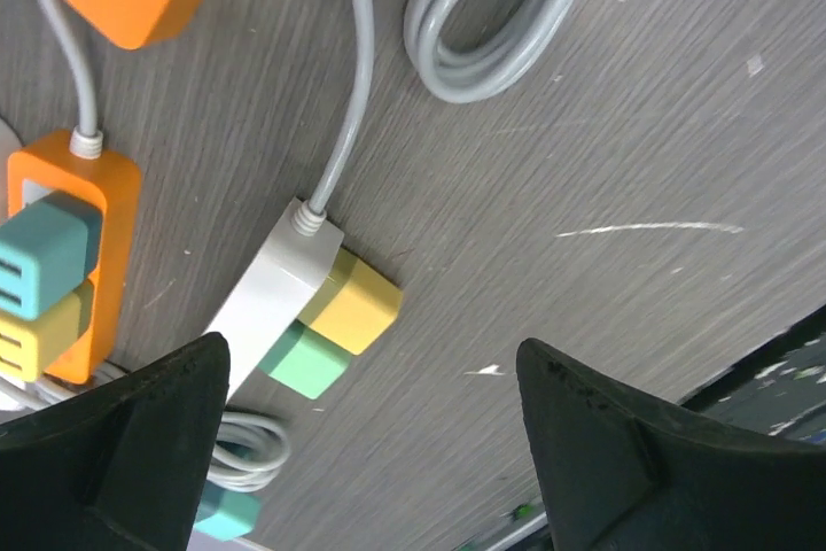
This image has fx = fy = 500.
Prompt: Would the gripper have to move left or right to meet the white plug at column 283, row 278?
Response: Left

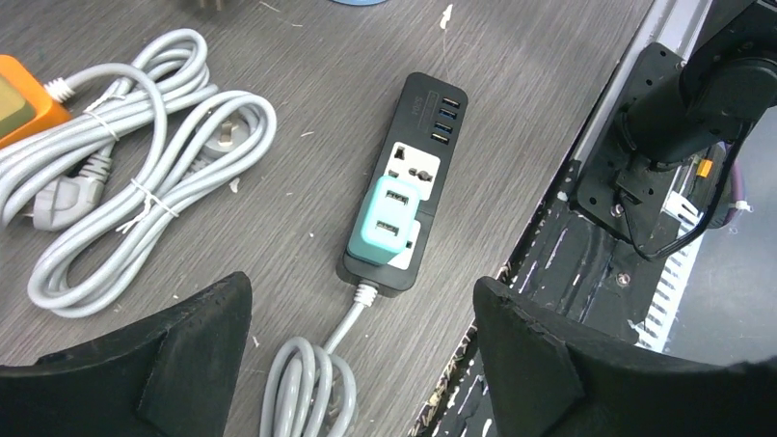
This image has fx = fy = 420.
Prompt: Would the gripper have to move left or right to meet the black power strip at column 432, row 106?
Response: Right

